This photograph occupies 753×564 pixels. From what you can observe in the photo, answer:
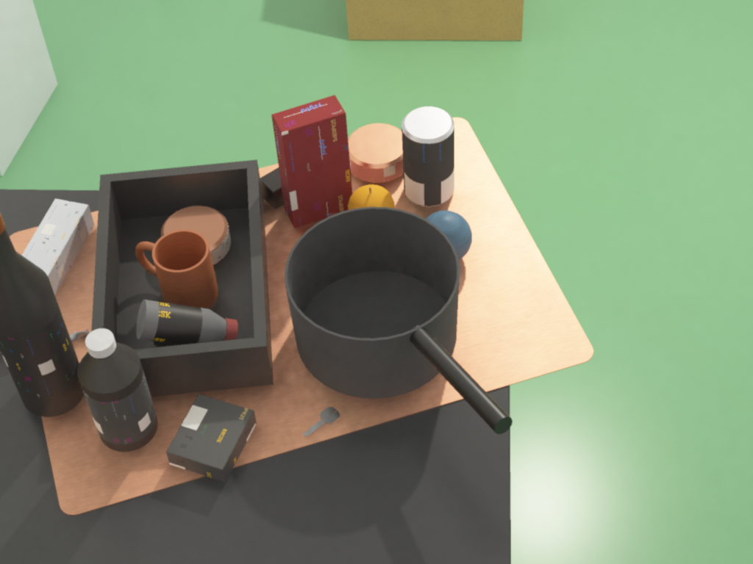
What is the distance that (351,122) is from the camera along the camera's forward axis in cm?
300.5

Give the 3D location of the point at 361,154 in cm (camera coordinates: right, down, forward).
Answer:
(-2.0, -16.8, 175.4)

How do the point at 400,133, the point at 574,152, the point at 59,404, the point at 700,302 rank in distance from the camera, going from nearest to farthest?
the point at 59,404
the point at 400,133
the point at 700,302
the point at 574,152

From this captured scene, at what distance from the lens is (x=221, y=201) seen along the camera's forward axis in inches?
68.21

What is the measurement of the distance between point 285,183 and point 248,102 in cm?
142.8

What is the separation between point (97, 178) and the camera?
2.925 meters

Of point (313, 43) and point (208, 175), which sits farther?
point (313, 43)

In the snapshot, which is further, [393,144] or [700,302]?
[700,302]

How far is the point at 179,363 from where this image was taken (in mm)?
1517

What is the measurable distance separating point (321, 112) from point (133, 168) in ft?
4.624

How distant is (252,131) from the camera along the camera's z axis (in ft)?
9.837

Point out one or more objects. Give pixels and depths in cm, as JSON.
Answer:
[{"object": "pot", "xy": [380, 297], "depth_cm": 163.7}, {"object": "key", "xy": [326, 418], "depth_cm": 152.6}]

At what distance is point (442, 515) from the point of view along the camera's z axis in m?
1.445

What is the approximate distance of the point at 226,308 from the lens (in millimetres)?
1638

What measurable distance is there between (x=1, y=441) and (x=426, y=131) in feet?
2.059

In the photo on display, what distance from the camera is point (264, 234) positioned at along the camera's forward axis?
5.546 feet

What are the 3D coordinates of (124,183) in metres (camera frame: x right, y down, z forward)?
(-0.319, -0.125, 1.691)

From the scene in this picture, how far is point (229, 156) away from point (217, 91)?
0.715 ft
